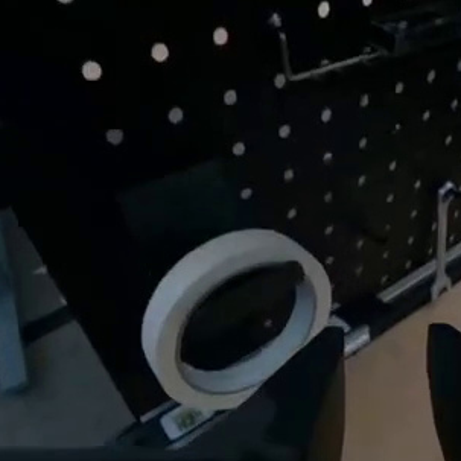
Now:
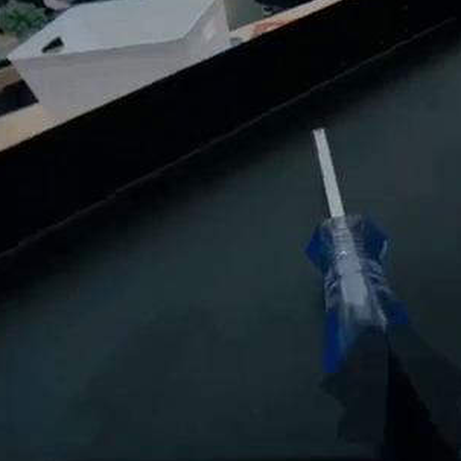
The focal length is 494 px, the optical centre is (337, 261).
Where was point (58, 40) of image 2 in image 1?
out of view
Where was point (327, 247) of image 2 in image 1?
out of view
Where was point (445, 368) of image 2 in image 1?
on the gripper
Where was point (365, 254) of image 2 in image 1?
out of view
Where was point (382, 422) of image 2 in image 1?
on the gripper
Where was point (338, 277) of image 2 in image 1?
out of view
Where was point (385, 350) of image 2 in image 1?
on the gripper
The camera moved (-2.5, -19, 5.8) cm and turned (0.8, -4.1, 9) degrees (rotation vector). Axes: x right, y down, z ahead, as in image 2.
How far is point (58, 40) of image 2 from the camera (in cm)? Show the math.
In image 1: out of view, so can't triangulate
Estimated depth ≈ 98.4 cm
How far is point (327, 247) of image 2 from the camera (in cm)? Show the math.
In image 1: out of view, so can't triangulate
Estimated depth ≈ 15.0 cm
